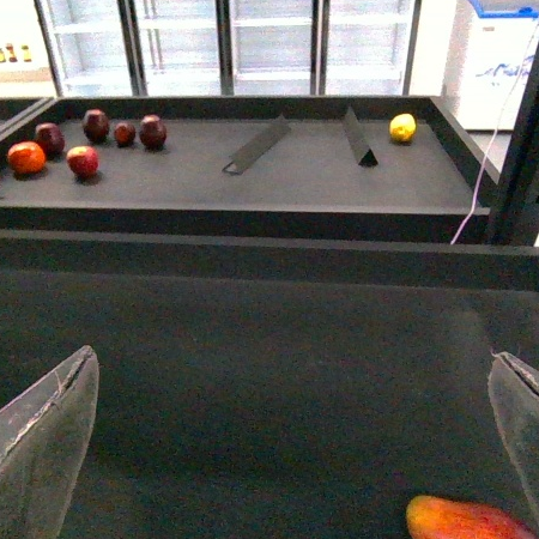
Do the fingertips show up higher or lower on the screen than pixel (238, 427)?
Higher.
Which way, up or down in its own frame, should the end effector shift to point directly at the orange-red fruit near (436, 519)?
Down.
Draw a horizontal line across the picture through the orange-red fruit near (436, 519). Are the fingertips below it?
No.
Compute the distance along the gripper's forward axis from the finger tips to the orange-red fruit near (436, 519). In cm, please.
18.7 cm.
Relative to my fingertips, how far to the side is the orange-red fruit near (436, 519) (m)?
0.162 m right.
